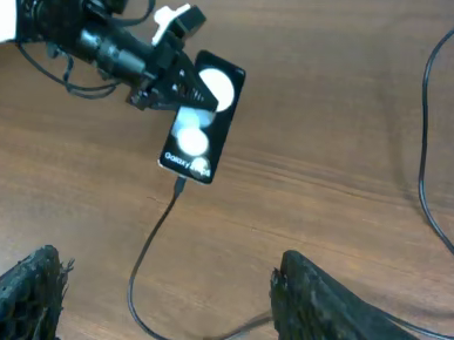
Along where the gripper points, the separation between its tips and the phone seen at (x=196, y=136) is 34.4 centimetres.
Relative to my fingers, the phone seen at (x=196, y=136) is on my right.
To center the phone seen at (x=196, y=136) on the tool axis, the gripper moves 2.8 centimetres to the right and 13.0 centimetres down.
